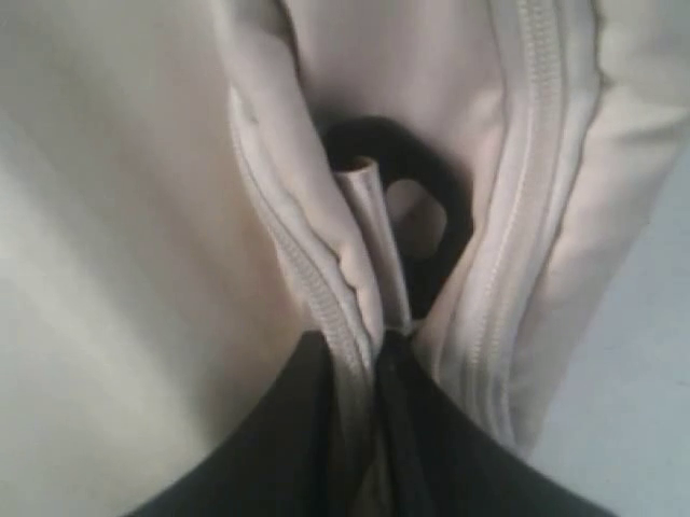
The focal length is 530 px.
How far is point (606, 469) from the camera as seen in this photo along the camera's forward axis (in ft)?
0.90

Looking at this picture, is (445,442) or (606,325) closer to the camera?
(445,442)

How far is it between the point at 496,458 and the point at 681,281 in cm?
22.4

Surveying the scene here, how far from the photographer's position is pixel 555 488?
0.204 feet

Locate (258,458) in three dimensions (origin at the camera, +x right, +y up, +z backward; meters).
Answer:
(-0.012, -0.030, -0.073)

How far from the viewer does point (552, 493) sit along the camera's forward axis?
62 millimetres

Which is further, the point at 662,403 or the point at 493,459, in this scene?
the point at 662,403

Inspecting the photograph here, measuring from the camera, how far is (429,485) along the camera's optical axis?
0.06 m

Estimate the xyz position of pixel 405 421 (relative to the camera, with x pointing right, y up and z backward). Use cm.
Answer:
(1.0, -2.8, -8.2)

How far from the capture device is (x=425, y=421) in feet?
0.27

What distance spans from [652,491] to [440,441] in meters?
0.26

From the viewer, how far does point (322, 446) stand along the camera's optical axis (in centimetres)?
9.2

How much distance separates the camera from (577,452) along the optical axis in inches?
10.73

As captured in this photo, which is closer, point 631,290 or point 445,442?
point 445,442

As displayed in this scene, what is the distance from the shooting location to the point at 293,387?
93mm

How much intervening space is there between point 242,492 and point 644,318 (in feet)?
0.80

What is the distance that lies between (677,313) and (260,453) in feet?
0.80

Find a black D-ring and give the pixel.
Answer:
(455, 184)
